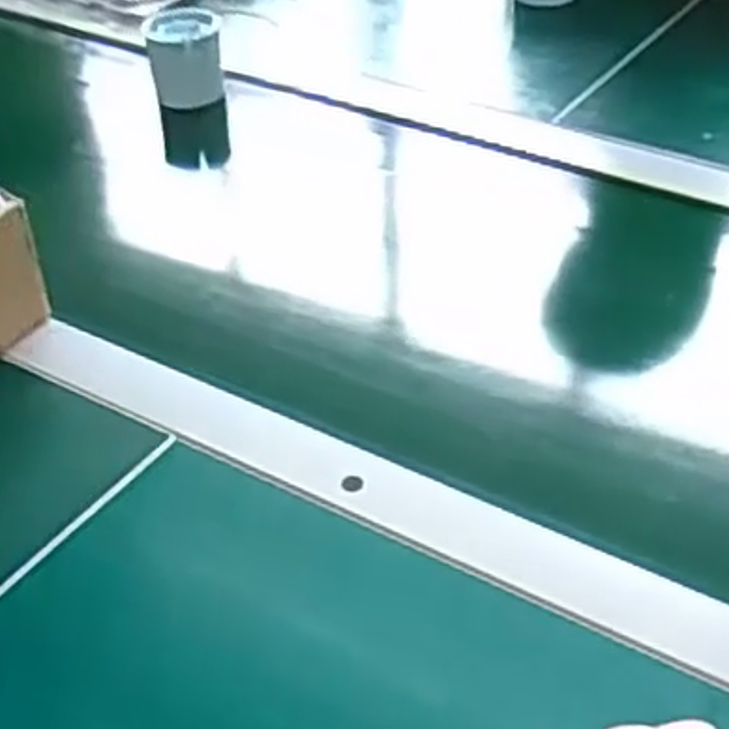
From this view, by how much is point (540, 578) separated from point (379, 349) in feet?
0.616

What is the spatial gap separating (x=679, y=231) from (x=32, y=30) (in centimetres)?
71.3

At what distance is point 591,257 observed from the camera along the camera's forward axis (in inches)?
56.07

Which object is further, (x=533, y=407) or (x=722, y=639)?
(x=533, y=407)

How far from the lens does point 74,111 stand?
2175 millimetres

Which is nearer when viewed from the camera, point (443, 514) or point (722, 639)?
point (722, 639)

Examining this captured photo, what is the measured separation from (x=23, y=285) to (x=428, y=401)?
23.4 centimetres

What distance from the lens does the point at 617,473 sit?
1.897 ft

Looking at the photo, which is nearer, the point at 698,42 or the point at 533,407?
the point at 533,407

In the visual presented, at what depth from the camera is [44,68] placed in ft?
6.698

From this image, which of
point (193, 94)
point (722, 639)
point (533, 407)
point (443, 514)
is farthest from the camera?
point (193, 94)

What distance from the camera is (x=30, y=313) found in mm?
666

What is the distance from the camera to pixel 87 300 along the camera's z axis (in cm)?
245.5

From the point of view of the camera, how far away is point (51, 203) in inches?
89.49

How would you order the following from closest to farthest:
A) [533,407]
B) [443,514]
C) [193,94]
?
[443,514], [533,407], [193,94]

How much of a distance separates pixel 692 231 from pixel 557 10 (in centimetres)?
39.3

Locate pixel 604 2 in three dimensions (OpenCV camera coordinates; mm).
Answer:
(203, -303, 1046)

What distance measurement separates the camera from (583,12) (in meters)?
1.047

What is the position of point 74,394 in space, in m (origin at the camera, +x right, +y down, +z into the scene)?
(-0.156, 0.016, 0.633)

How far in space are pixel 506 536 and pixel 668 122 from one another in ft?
1.444

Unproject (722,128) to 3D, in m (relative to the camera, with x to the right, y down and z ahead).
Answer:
(0.245, -0.160, 0.840)

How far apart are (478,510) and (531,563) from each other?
43 mm

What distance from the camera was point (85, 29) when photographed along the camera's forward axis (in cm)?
108.2
